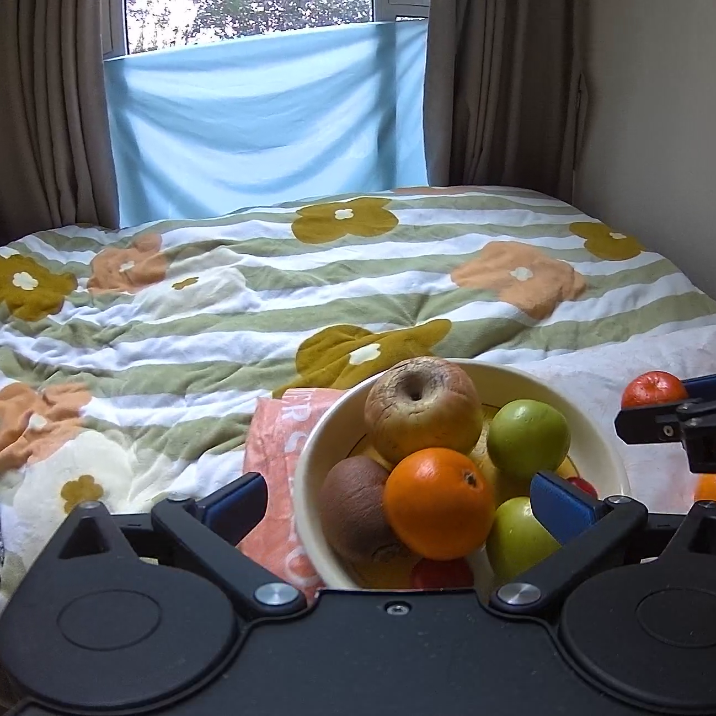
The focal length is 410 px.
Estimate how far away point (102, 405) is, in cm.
56.2
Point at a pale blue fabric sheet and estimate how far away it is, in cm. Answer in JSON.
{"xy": [266, 110], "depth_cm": 109.9}
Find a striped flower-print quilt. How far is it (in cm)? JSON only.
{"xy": [297, 286], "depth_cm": 78.4}
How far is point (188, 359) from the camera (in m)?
0.638
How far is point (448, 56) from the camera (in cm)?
100.0
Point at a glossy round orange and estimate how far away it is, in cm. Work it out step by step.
Pixel: (438, 504)
Endpoints: (397, 538), (481, 472)
Apparent size = √((481 − 397)² + (538 − 472)²) = 107 px
True size ≈ 5.1 cm
Depth = focal length × true size ÷ apparent size = 410 × 5.1 ÷ 107 = 19.5 cm
